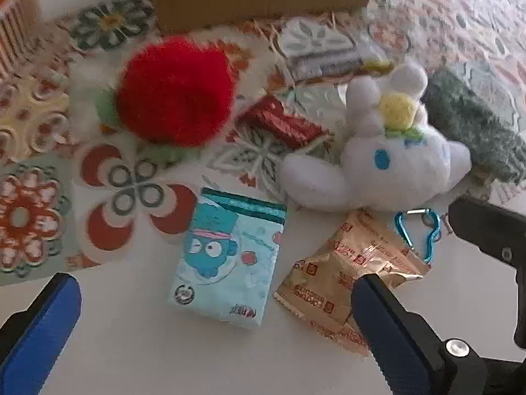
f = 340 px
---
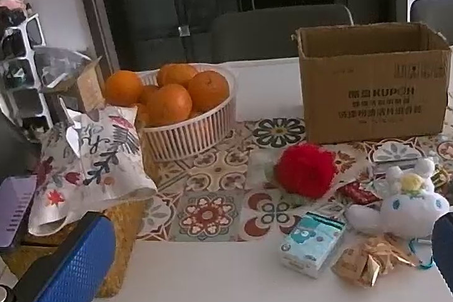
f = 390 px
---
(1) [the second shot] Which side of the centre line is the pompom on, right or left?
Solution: right
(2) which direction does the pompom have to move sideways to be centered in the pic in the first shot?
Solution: right
